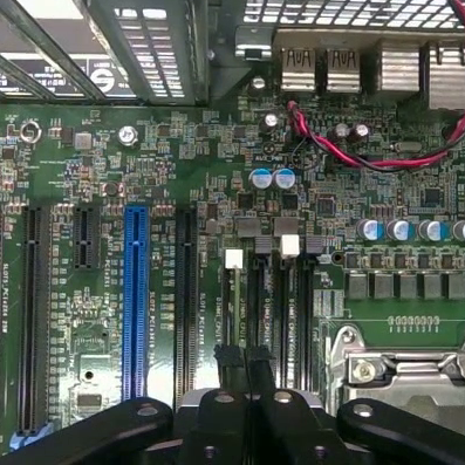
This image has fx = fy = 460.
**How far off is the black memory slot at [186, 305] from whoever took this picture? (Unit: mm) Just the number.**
189

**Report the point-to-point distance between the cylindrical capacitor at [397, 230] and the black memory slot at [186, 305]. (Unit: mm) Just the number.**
91

